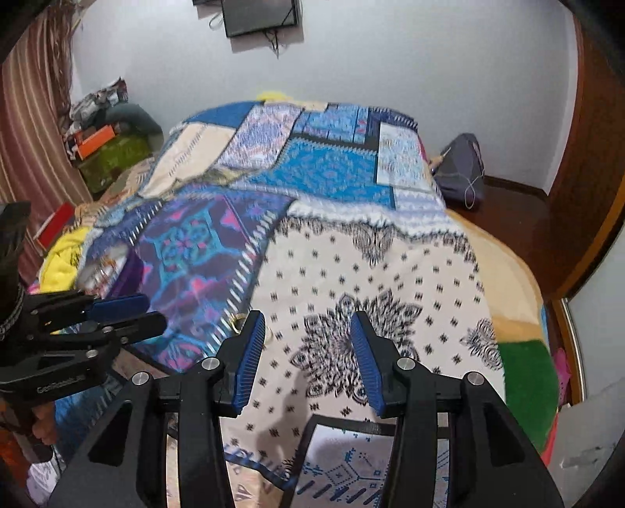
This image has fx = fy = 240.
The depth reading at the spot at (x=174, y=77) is 1.066m.
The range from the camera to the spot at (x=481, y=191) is 1.007m.
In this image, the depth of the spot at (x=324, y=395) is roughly 0.145m.
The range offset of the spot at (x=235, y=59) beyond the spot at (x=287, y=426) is 0.866m.
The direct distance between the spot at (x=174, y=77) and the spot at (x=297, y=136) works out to 1.296m.
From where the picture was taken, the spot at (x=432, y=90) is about 0.973m away.
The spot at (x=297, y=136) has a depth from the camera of 0.567m.
